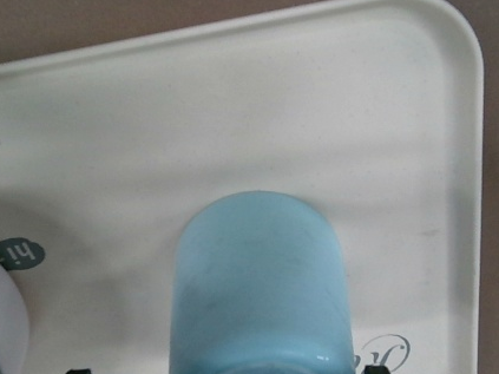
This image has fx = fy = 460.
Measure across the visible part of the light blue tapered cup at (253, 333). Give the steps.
Actual span ≈ 5.8 cm
Edges: (170, 333), (350, 333)
Span in pixels = 350 - 170 = 180 px
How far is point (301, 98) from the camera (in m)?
0.177
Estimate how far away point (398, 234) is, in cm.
20.2
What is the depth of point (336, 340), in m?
0.135
